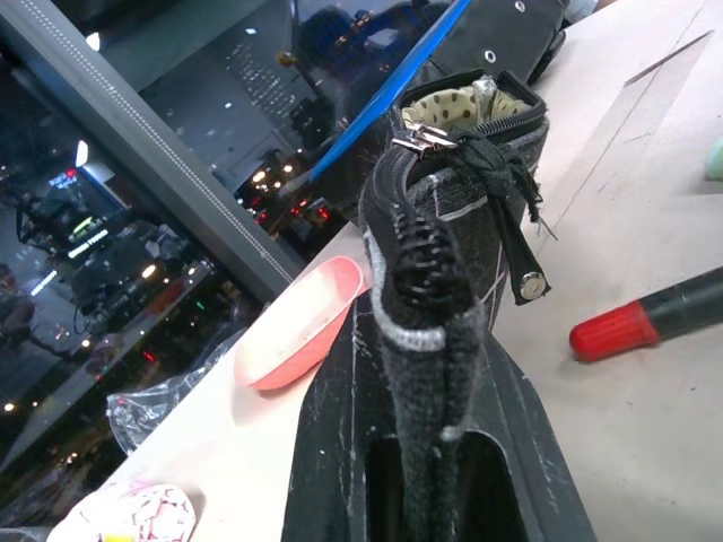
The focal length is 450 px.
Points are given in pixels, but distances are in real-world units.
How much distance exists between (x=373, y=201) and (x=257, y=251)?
80.8 centimetres

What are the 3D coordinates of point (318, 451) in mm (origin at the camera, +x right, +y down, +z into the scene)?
(-6, 25, 61)

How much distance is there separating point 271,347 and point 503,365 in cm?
38.4

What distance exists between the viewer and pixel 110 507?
0.312 metres

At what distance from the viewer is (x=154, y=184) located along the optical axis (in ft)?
2.550

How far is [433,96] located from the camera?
0.143 meters

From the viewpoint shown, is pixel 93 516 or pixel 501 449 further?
pixel 93 516

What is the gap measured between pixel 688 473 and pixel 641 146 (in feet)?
0.800

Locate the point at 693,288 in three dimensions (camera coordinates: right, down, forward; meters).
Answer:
(0.133, 0.006, 0.178)

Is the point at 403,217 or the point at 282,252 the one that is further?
the point at 282,252

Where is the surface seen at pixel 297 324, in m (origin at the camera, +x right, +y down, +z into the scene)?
(-0.065, 0.052, 0.447)

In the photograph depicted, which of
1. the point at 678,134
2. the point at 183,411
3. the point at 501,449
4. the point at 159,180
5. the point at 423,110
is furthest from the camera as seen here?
the point at 159,180

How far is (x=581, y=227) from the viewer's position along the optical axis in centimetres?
28.2

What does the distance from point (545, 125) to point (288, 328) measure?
1.173ft

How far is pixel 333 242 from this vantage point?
66.0 centimetres

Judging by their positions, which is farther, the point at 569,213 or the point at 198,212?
the point at 198,212

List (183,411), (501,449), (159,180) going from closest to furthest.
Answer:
(501,449) < (183,411) < (159,180)

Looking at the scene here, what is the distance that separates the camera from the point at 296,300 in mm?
459

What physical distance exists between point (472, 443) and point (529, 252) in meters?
0.058

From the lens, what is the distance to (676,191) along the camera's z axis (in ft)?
0.814

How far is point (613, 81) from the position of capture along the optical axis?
1.385 ft

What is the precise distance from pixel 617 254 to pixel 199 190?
713mm

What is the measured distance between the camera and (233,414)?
0.436 metres
